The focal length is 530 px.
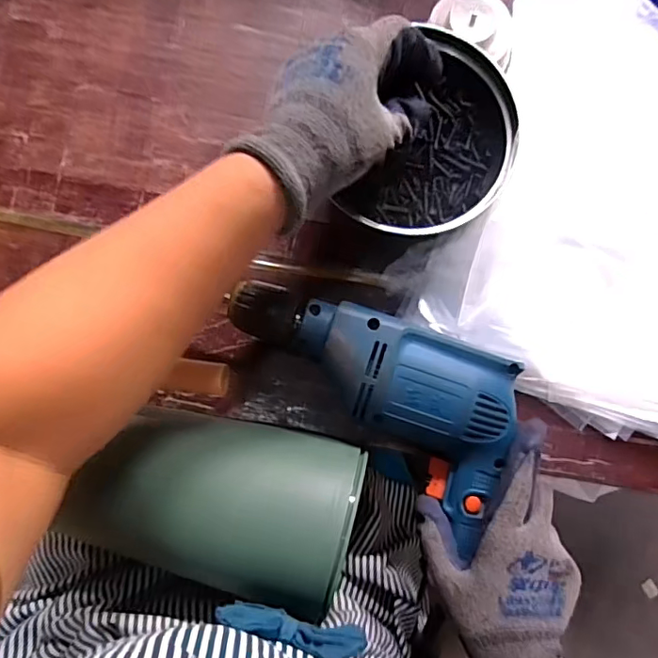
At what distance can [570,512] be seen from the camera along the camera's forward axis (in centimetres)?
106.1

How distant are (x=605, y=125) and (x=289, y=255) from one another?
0.969 feet

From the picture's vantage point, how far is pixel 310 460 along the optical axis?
37.2 cm

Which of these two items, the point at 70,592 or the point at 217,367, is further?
the point at 70,592

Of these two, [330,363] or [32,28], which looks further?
[32,28]

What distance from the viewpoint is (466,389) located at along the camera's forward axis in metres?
0.35

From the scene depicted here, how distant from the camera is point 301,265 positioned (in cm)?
44.2

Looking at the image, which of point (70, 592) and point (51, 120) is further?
point (51, 120)

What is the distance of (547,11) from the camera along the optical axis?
1.557 feet

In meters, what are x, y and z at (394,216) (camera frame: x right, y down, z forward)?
(0.052, -0.080, 0.415)

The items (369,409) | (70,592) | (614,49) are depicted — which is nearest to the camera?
(369,409)

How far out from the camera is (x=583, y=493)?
0.63m

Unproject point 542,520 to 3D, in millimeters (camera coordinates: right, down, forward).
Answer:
(147, 132, 339)

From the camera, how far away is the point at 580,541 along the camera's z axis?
1053 mm

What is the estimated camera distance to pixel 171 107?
476 millimetres

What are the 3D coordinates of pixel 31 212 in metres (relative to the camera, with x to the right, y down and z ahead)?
(-0.232, -0.086, 0.461)

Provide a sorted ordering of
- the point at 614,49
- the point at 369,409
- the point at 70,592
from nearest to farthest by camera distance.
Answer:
the point at 369,409, the point at 70,592, the point at 614,49

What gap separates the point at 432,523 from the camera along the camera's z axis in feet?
1.19

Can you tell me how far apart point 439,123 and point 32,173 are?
0.33 m

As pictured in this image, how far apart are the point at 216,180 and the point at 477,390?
0.673 ft

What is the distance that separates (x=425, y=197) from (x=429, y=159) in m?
0.03

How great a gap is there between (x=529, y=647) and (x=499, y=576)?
1.88 inches

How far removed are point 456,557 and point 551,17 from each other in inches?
17.51
